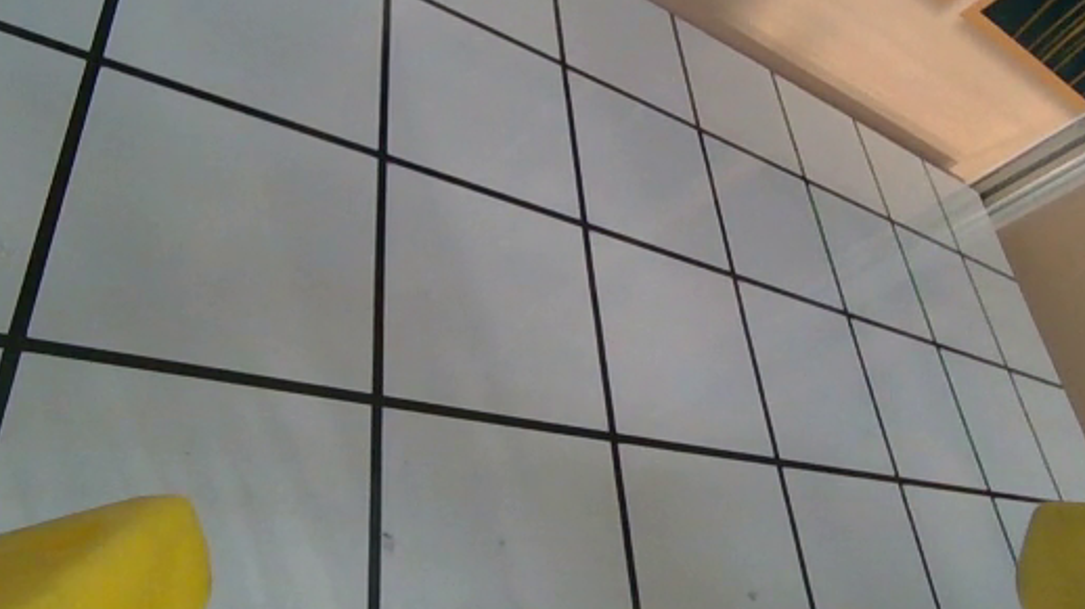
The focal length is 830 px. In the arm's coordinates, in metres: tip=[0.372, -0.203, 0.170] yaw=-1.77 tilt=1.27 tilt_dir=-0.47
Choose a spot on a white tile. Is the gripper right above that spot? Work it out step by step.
White tile: pixel (505, 574)
Going straight down, the gripper lands: below the image
Gap right in the image ≈ 0.090 m
Gap up in the image ≈ 0.056 m
Image right, in the arm's axes = (cos(yaw), sin(yaw)) = (cos(-1.77), sin(-1.77)) = (-0.198, -0.980)
Image up, in the arm's axes = (-sin(yaw), cos(yaw)) = (0.980, -0.198)
Move = gap right × image right + gap up × image up = 0.090 × (-0.198, -0.980) + 0.056 × (0.980, -0.198) = (0.037, -0.099) m
New position = tip + move = (0.372, -0.203) + (0.037, -0.099) = (0.409, -0.302) m
Length of the move = √(0.037² + (-0.099)²) = 0.106 m
Lined up (within 0.02 m)? 0.106 ≥ 0.02, so no
